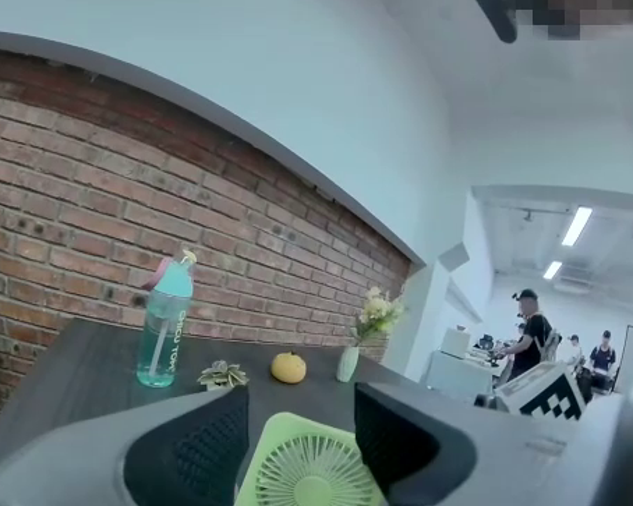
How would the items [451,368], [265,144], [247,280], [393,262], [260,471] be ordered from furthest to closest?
1. [451,368]
2. [393,262]
3. [247,280]
4. [265,144]
5. [260,471]

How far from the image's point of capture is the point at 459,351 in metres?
1.761

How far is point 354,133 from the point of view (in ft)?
2.833

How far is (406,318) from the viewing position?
1.419 meters

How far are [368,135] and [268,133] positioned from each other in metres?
0.528

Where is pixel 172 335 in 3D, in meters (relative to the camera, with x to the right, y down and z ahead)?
(-0.269, 0.147, 0.324)

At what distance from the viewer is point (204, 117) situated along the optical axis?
1.829 ft

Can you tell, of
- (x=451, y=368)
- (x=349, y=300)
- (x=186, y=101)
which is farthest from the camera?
(x=451, y=368)

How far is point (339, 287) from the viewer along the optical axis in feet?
3.467

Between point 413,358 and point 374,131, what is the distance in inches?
57.88

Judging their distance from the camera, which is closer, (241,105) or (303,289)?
(241,105)

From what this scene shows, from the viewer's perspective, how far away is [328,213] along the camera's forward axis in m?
0.973

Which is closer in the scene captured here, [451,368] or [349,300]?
[349,300]

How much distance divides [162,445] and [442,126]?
2.273 m

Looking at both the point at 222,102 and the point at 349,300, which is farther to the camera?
the point at 349,300

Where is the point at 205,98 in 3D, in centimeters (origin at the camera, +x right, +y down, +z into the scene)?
(-29.2, -43.2, 47.8)

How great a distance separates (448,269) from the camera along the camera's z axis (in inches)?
62.51

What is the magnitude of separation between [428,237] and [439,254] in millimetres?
144

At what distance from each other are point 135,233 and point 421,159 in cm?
156.0

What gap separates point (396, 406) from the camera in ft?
0.212

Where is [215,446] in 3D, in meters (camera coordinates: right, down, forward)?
(-0.037, 0.070, 0.053)

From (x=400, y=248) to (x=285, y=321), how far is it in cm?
87.1

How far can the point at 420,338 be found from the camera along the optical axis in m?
1.367
